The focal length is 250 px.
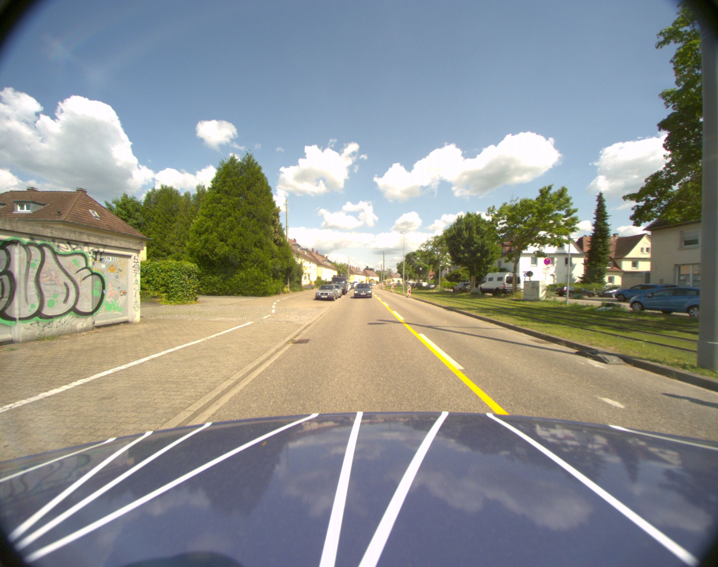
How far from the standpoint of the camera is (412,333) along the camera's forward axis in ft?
27.1

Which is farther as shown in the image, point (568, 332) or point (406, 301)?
point (406, 301)

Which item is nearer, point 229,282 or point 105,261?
point 105,261

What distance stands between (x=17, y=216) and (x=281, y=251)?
75.0 feet

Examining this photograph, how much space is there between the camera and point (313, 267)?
57301 mm

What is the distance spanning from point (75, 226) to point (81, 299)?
25.0 meters

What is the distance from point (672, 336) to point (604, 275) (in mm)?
40494

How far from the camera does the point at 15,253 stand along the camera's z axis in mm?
5404

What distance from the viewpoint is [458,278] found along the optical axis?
6256cm

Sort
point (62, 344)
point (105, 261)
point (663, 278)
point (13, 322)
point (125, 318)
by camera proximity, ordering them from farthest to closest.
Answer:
1. point (663, 278)
2. point (125, 318)
3. point (105, 261)
4. point (62, 344)
5. point (13, 322)

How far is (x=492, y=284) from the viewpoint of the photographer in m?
29.0

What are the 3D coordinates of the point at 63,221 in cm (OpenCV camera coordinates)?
(-2539, -552, 2159)

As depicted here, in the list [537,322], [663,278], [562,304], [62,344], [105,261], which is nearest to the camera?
[62,344]

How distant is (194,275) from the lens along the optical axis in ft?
55.4

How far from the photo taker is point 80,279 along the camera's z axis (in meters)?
6.66

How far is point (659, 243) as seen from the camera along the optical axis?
22.4m

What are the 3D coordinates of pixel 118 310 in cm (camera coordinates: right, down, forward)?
(-750, 75, 782)

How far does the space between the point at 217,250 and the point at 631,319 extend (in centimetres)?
2760

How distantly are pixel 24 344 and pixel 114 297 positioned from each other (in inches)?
91.1

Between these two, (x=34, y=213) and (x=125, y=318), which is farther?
(x=34, y=213)

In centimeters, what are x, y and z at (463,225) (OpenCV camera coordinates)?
(1315, -785, 3234)

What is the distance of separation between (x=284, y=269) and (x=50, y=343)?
64.0 ft

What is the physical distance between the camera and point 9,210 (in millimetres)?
23261
